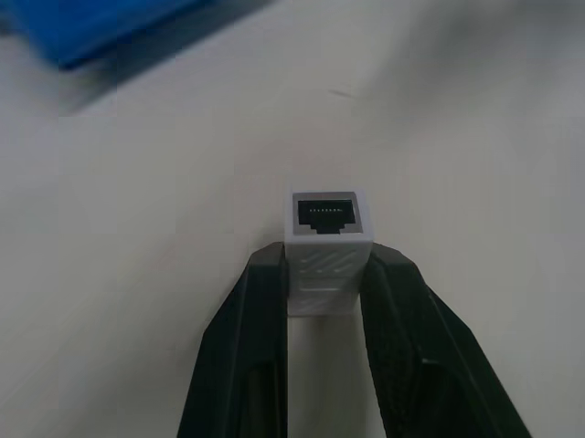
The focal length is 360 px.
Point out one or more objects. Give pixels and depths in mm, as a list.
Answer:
- white coupler (328, 240): 82 mm

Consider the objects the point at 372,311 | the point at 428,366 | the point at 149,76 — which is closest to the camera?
the point at 428,366

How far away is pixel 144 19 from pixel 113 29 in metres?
0.015

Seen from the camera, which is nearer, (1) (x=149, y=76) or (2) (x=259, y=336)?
(2) (x=259, y=336)

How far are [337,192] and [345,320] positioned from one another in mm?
40

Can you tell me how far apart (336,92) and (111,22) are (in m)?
0.095

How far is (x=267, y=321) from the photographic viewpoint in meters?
0.065

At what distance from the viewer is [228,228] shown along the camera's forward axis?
12.3cm

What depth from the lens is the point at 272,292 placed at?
0.071 metres

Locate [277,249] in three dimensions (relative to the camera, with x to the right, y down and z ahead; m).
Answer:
(-0.004, 0.007, 0.089)

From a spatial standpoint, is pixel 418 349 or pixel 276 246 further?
pixel 276 246

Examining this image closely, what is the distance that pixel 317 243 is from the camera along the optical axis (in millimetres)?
82

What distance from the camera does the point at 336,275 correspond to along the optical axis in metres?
0.090

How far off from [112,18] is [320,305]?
0.392 ft

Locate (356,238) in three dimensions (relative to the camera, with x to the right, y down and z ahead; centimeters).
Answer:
(1.4, 0.4, 8.2)

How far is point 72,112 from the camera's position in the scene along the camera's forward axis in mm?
141

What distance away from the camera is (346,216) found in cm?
8.5

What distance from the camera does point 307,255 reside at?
0.085 metres
